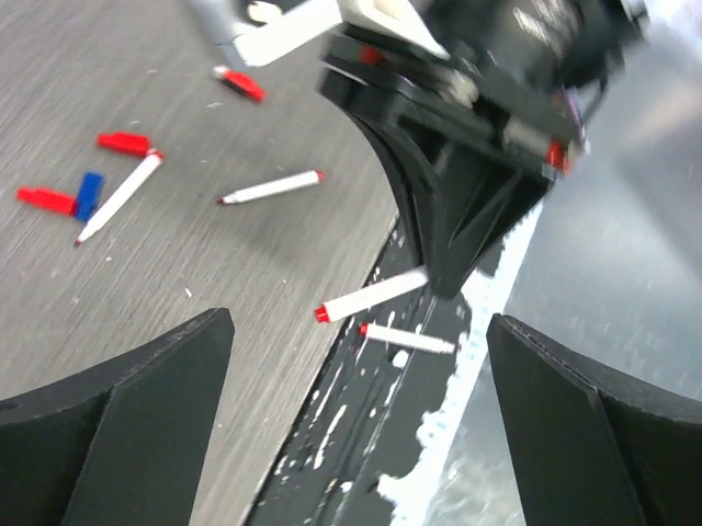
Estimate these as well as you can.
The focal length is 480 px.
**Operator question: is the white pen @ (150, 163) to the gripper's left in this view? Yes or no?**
yes

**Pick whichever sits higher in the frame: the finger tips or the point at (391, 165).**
the point at (391, 165)

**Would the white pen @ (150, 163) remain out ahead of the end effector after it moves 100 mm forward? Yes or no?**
yes

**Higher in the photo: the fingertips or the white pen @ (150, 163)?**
the white pen @ (150, 163)

